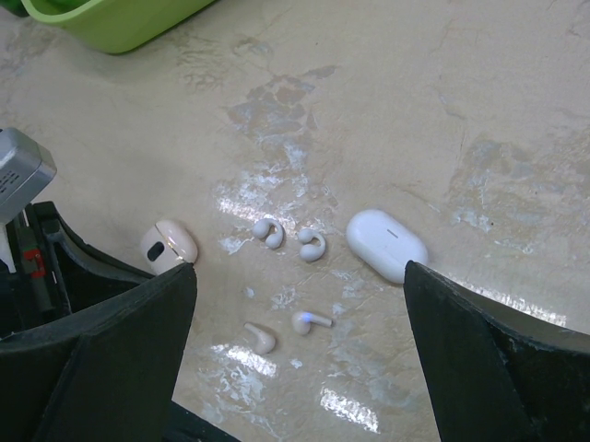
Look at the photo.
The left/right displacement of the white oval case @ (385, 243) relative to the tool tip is 6.3 cm right.
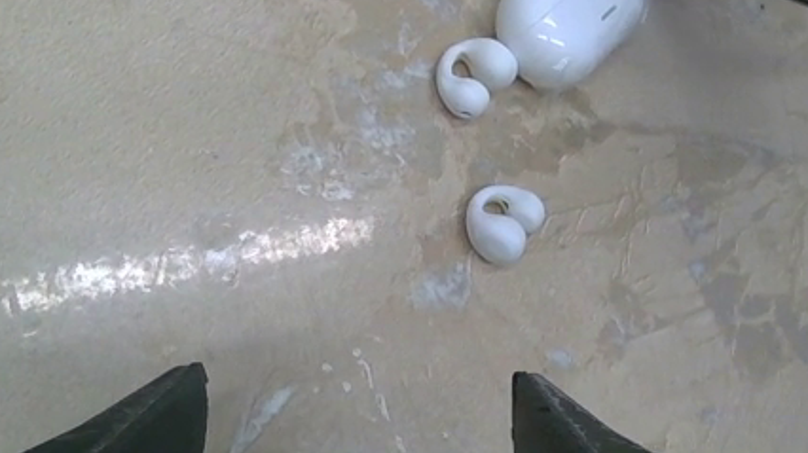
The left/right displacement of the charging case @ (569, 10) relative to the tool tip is 6.5 cm right.
